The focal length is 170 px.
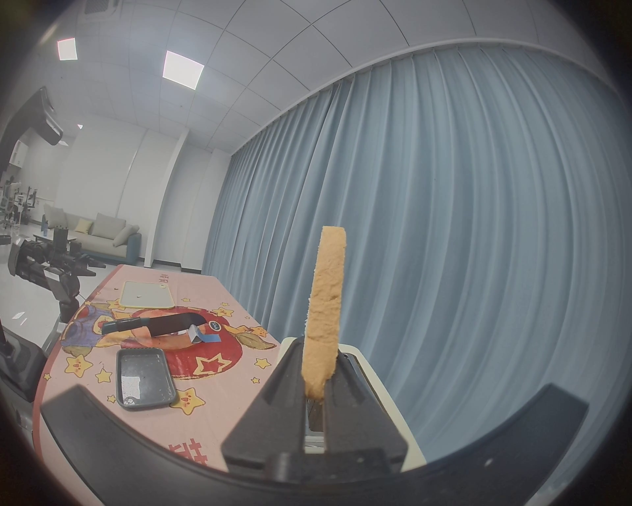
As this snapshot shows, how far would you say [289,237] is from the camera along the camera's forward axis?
4.243 ft

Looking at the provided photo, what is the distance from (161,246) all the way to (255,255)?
3014mm

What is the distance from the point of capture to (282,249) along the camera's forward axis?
1.36 m

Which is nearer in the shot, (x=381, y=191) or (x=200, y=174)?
(x=381, y=191)

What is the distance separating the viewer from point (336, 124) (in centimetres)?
127.0

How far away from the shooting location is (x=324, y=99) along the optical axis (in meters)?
1.43

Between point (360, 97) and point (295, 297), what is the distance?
67.01 inches

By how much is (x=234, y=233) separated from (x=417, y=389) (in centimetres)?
249.2

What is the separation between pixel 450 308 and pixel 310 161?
136.5cm

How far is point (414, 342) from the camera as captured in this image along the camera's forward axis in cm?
62.4

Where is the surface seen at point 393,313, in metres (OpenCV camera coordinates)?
(0.355, 0.280, 0.722)

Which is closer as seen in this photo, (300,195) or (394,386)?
(394,386)

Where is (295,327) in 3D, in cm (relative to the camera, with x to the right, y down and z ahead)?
(-14.0, 52.1, 112.7)

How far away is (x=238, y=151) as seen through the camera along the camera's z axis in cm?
326.2

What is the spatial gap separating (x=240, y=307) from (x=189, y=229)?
3710mm

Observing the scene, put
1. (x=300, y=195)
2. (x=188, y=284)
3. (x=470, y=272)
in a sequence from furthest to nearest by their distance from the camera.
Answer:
(x=300, y=195) > (x=188, y=284) > (x=470, y=272)

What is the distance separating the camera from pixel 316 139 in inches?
53.05

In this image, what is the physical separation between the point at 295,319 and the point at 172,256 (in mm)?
3667

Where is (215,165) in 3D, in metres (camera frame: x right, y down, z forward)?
(-2.350, -2.030, 3.399)

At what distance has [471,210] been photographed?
0.56 metres

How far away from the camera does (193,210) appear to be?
3278 millimetres

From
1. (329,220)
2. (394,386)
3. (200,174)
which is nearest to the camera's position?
(394,386)

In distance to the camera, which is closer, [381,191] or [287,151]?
[381,191]
